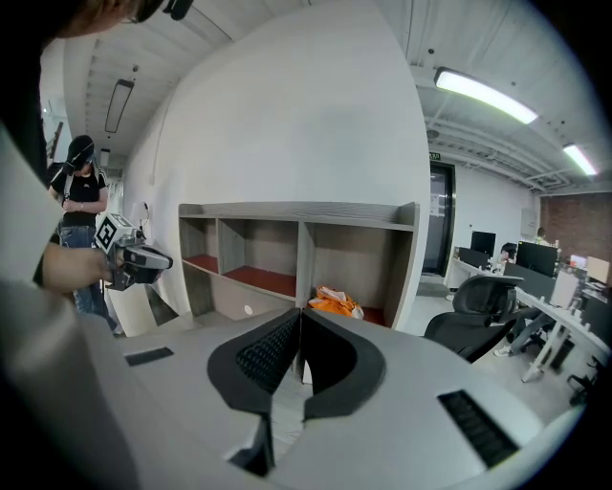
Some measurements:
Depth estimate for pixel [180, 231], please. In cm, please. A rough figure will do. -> Approximately 56 cm.
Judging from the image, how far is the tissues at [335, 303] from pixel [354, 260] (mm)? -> Close to 146 mm.
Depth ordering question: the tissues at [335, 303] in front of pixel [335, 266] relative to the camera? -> Yes.
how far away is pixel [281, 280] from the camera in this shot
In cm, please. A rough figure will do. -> The camera is 48 cm from pixel [281, 280].
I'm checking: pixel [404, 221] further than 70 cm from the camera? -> No.
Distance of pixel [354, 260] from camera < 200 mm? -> No.
